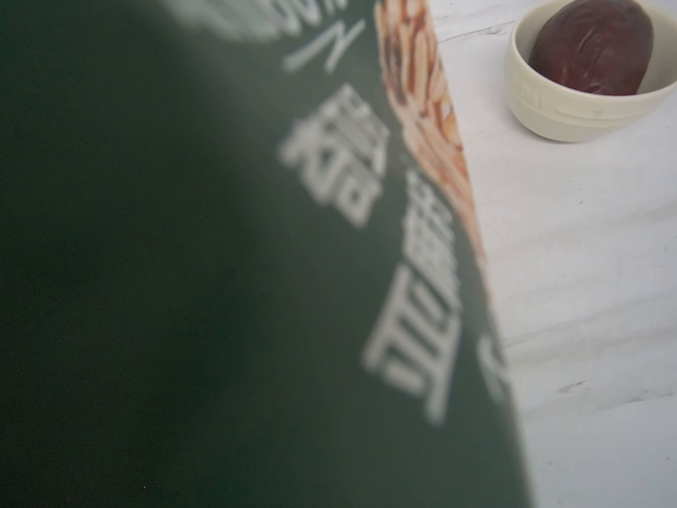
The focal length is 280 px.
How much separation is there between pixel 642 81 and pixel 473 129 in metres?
0.114

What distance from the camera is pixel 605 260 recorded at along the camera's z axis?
0.189m

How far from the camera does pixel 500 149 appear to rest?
0.792ft

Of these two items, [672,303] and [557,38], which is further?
[557,38]

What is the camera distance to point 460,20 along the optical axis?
32.9 cm

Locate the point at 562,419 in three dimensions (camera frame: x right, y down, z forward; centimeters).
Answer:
(13.1, 9.0, 15.7)

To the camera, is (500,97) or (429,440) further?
(500,97)

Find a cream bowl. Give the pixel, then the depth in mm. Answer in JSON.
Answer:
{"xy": [595, 118], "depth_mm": 184}

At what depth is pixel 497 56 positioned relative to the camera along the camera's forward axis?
292 mm

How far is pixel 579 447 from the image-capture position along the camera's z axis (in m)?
0.151

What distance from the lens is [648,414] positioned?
151mm

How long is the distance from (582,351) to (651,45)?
7.82 inches

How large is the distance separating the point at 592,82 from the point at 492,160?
0.076 metres

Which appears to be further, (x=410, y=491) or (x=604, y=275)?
(x=604, y=275)

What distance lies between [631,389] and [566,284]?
2.53 inches

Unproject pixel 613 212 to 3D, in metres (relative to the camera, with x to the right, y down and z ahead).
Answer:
(0.208, -0.029, 0.201)

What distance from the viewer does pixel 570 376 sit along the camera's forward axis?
165 mm

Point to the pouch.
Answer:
(178, 264)

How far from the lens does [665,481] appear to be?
13.9 centimetres
